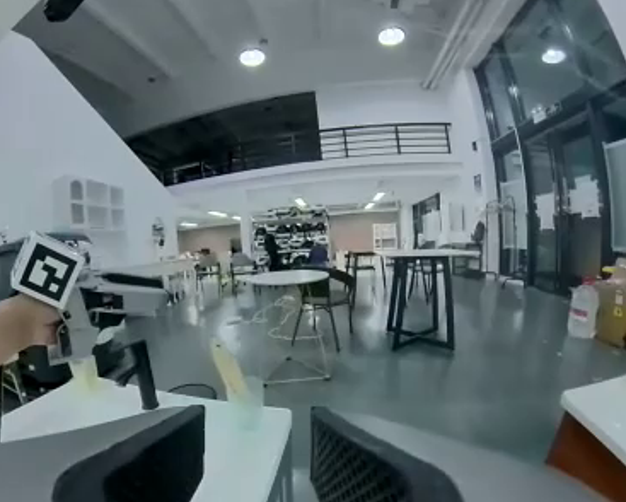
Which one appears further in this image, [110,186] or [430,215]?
[430,215]

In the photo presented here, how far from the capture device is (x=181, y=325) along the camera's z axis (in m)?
2.737

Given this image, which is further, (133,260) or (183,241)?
(183,241)

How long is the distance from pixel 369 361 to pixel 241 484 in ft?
5.354

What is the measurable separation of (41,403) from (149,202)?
171.18 inches

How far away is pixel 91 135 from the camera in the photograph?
2621 mm

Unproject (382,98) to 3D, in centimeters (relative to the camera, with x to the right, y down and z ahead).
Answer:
(187.8, -389.1, 622.8)

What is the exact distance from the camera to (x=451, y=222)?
19.933 feet

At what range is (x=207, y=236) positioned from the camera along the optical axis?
8654 mm

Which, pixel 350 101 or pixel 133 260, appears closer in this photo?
pixel 133 260

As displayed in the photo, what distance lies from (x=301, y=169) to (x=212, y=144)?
3380 millimetres

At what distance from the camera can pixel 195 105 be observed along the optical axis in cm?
613.7

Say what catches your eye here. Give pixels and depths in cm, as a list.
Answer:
- black faucet (144, 374): 48.6 cm
- cup (239, 405): 45.2 cm

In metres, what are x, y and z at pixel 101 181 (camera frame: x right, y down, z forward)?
(-2.691, -0.993, 2.618)

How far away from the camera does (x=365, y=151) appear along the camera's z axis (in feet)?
20.805

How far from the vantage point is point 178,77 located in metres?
5.945

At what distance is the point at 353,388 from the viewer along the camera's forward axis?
1.434 m

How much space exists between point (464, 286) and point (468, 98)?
156.87 inches
